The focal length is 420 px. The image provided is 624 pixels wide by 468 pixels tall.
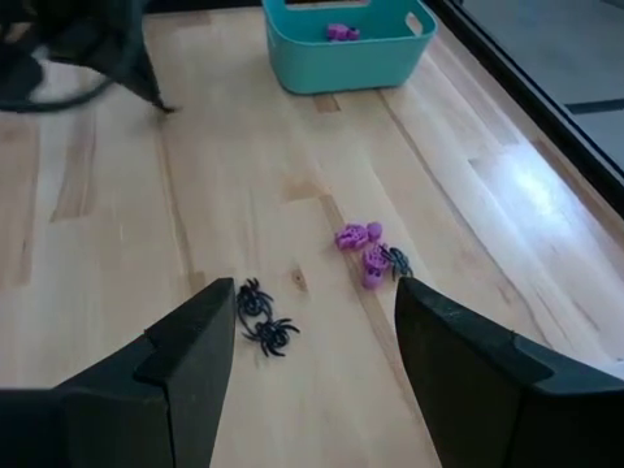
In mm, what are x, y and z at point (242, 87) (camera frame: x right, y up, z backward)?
(-67, 140, -400)

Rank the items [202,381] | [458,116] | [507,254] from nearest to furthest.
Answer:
[202,381] < [507,254] < [458,116]

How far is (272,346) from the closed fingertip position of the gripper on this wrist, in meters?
0.155

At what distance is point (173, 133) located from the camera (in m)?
0.353

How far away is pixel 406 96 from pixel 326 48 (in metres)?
0.104

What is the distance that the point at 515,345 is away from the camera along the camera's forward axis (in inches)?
2.92

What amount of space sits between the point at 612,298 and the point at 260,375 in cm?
25.4

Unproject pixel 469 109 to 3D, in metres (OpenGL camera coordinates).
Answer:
(0.154, 0.122, -0.422)

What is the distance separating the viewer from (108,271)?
0.270 m

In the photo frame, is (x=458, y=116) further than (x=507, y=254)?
Yes

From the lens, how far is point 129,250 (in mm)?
282

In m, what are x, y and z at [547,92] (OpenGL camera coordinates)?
(0.228, 0.137, -0.422)

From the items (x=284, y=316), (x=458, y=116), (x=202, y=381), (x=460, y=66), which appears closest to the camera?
(x=202, y=381)

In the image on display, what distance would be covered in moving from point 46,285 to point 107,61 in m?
0.156

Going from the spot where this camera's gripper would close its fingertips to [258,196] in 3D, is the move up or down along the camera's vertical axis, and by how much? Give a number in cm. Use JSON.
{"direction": "up", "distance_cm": 4.6}

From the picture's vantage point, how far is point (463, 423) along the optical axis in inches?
3.07

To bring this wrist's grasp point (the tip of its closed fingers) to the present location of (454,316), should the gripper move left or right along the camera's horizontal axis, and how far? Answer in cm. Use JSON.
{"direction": "right", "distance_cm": 2.5}

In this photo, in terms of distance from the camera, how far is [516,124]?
41.7 cm

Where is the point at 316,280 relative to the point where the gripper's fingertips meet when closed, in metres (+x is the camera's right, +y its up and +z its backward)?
(-0.001, -0.013, -0.178)

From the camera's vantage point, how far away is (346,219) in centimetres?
32.2

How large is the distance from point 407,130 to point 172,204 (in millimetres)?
220

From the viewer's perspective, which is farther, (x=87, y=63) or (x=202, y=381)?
(x=87, y=63)

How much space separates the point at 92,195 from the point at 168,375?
0.288m

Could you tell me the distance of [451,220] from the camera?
0.335 metres

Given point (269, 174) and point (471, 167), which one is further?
point (471, 167)

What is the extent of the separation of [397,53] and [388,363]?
27.5 centimetres

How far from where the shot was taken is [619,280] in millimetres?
321
